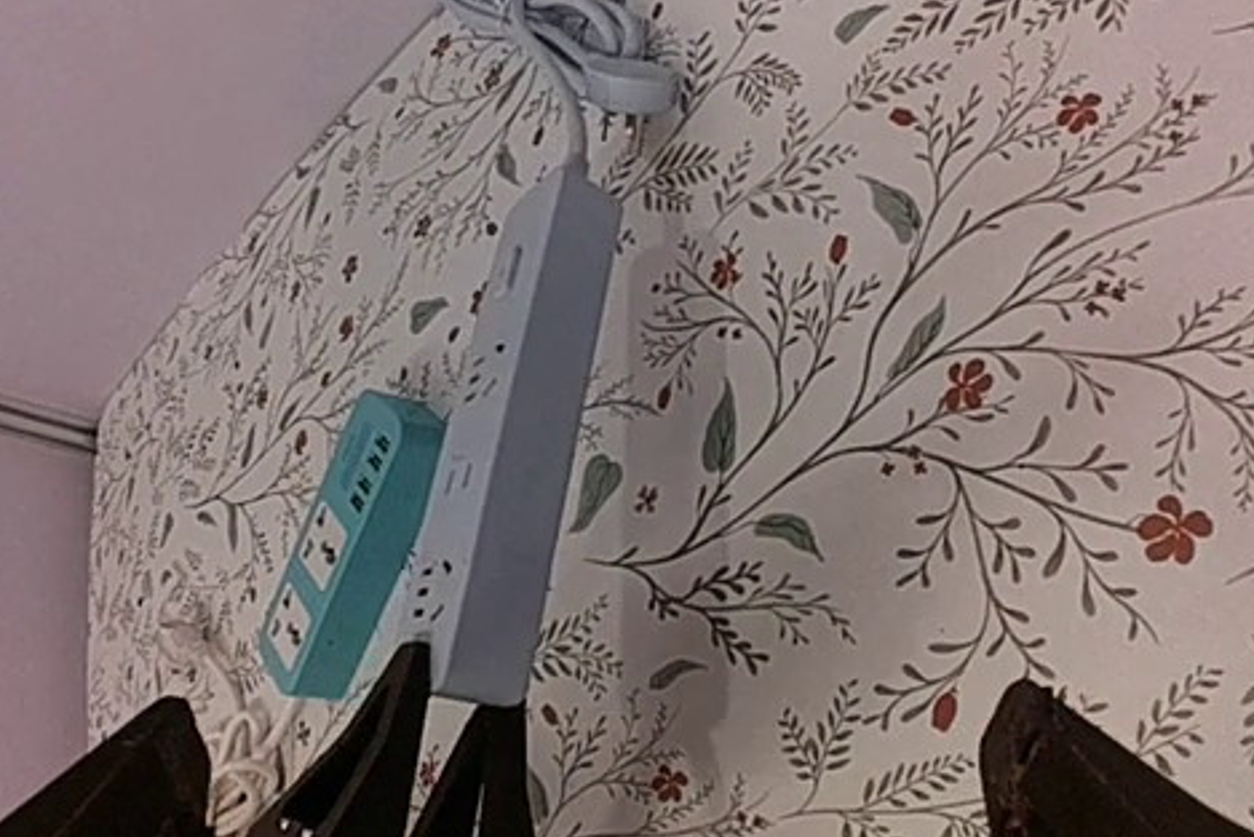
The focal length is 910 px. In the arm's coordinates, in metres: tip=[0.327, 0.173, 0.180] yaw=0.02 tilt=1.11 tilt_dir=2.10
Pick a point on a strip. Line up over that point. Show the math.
Strip: pixel (530, 402)
Spot straight below the gripper: (1057, 686)
Error right in the image ≈ -0.110 m
Error up in the image ≈ 0.092 m
Image right, in the arm's axes = (cos(yaw), sin(yaw)) = (cos(0.02), sin(0.02)) = (1.000, 0.020)
Image up, in the arm's axes = (-sin(yaw), cos(yaw)) = (-0.020, 1.000)
Move = error right * image right + error up * image up = -0.110 * (1.000, 0.020) + 0.092 * (-0.020, 1.000) = (-0.112, 0.090) m
Goal = tip + move = (0.327, 0.173) + (-0.112, 0.090) = (0.215, 0.263) m
Length of the move = sqrt((-0.112)^2 + 0.090^2) = 0.144 m
Lined up already (within 0.02 m)? 0.144 >= 0.02, so no
